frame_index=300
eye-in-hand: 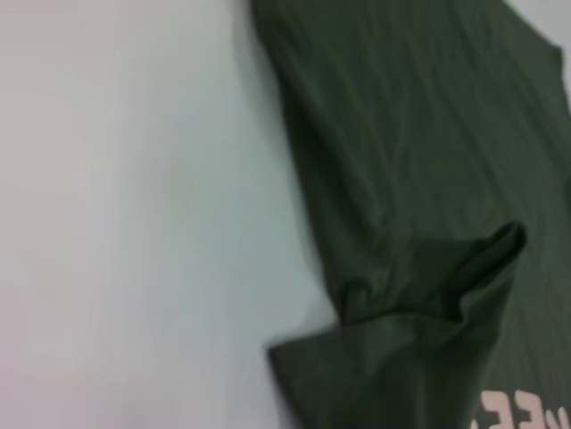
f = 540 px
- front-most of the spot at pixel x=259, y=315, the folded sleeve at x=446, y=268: spot at pixel x=259, y=315
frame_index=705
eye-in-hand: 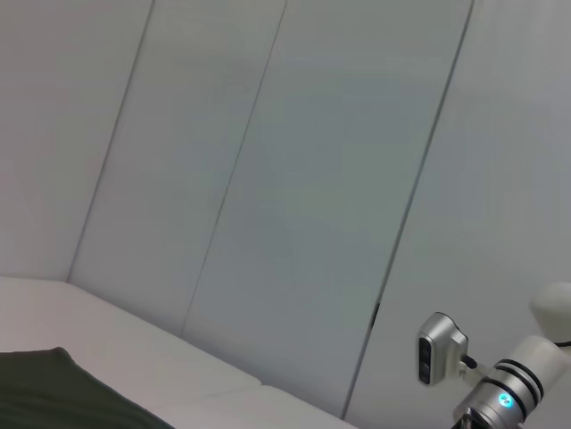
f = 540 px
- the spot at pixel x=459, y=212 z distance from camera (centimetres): 87
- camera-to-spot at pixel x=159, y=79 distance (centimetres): 119
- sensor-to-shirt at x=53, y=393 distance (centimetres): 63
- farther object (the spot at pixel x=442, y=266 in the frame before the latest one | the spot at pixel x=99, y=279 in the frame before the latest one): spot at pixel x=442, y=266 in the frame before the latest one
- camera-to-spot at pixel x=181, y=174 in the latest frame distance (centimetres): 112
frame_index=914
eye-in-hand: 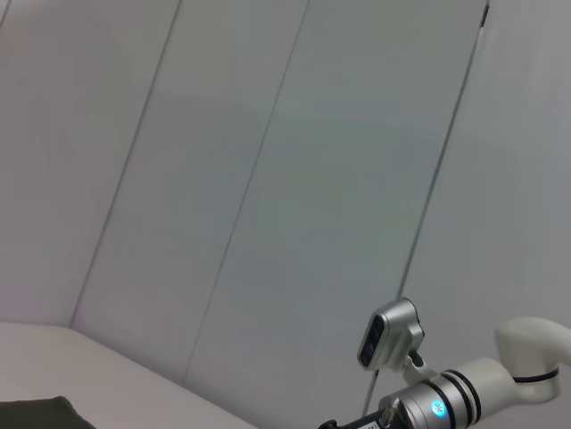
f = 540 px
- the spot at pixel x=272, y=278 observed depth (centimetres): 101
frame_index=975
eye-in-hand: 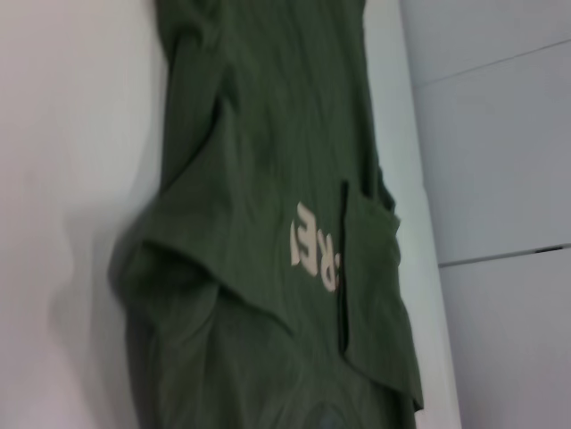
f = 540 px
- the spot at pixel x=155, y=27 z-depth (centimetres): 29
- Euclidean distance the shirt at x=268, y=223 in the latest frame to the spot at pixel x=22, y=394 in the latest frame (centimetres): 19
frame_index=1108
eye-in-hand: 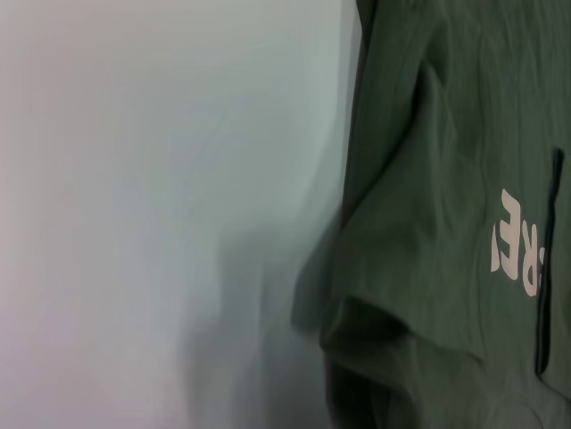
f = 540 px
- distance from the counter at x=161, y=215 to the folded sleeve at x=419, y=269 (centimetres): 10
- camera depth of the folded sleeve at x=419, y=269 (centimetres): 20
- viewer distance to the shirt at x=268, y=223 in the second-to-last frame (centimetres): 34
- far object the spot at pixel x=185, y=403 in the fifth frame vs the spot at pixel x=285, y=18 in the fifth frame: spot at pixel x=285, y=18 in the fifth frame
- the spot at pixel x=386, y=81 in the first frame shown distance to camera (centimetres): 39
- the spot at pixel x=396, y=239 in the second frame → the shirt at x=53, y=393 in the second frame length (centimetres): 56
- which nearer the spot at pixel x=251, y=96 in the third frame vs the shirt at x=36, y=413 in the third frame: shirt at x=36, y=413 in the third frame
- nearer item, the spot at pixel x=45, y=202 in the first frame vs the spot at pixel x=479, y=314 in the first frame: spot at pixel x=45, y=202 in the first frame
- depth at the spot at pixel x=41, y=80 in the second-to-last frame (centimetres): 21
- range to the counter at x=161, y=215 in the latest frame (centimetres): 15
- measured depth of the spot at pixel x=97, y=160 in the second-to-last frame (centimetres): 23
